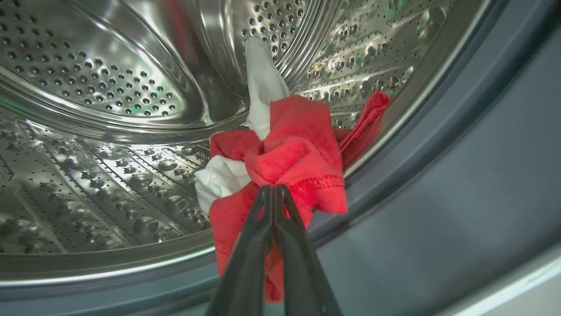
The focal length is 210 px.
The spot at (118, 41) lies at roughly 25.8 cm from the camera.
The distance of the spot at (72, 27) from the spot at (77, 17) is about 1.3 cm.
The estimated depth of the spot at (51, 52) from the camera is 23.1 cm.
From where the picture was taken, the spot at (72, 27) is about 23.0 cm away.
Comparing how far the spot at (77, 17) and the spot at (449, 193) are from the camera, the farther is the spot at (77, 17).
In camera coordinates, the spot at (132, 19) has a depth of 24.9 cm.
